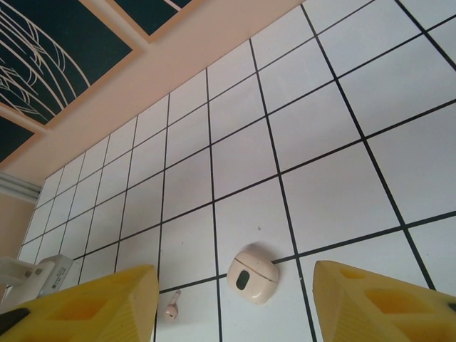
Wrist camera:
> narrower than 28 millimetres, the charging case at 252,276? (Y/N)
N
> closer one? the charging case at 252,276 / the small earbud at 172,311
charging case
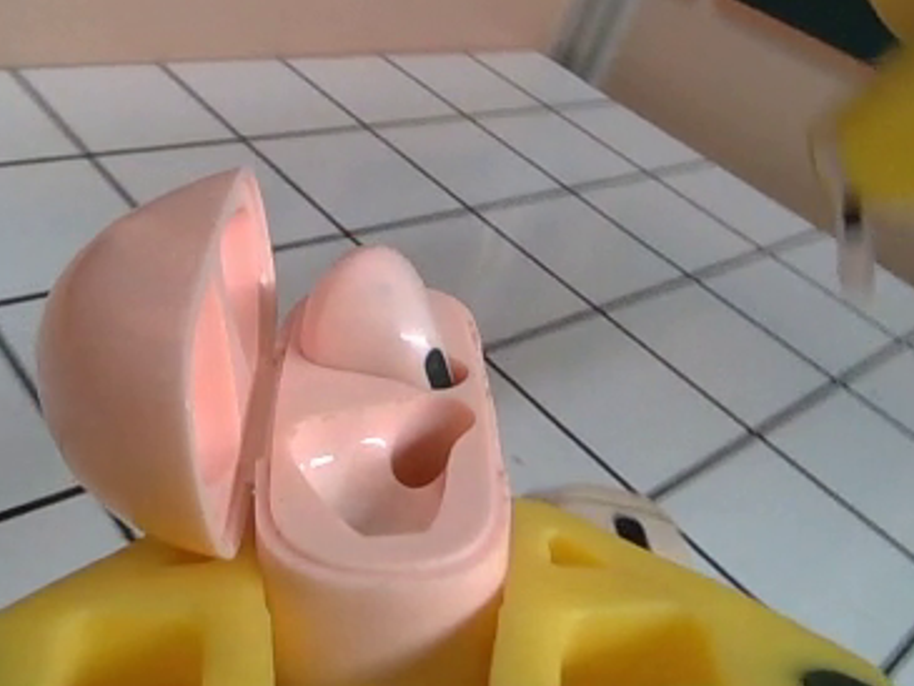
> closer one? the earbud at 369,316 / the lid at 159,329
lid
